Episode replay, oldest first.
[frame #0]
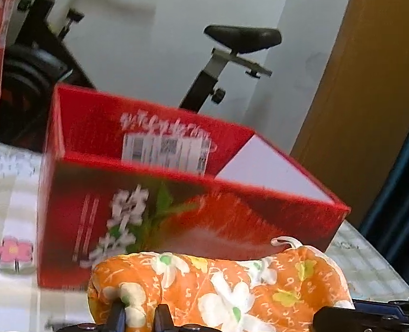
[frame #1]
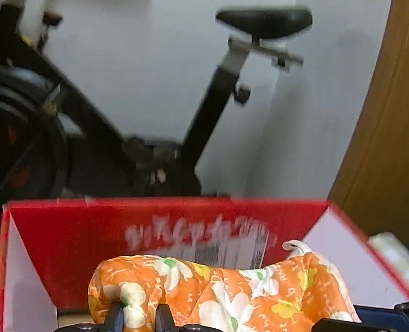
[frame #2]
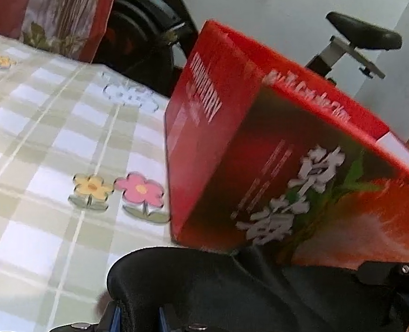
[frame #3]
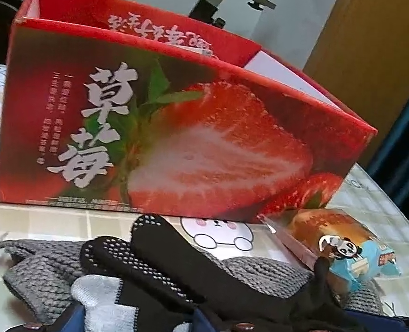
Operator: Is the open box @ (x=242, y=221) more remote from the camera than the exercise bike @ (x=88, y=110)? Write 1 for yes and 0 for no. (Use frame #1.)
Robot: 0
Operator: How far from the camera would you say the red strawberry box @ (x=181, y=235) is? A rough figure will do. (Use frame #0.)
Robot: It's roughly 29 centimeters from the lens.
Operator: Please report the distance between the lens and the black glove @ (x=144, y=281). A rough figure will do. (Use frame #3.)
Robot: It's 16 centimeters away.
